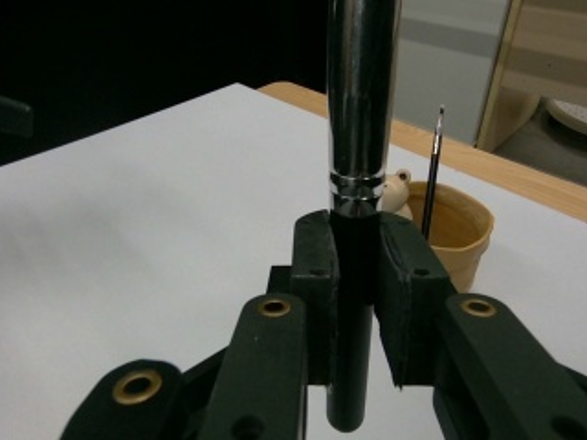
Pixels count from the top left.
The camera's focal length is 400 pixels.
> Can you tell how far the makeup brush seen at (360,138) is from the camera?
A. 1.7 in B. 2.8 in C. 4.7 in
B. 2.8 in
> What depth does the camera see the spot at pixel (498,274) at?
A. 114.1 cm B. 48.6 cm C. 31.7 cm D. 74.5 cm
C. 31.7 cm
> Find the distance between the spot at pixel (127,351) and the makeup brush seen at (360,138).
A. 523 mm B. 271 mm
B. 271 mm
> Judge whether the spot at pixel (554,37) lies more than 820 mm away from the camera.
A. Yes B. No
A. Yes
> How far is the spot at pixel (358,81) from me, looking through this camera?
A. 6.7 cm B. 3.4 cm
A. 6.7 cm
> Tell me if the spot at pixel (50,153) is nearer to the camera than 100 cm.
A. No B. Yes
B. Yes
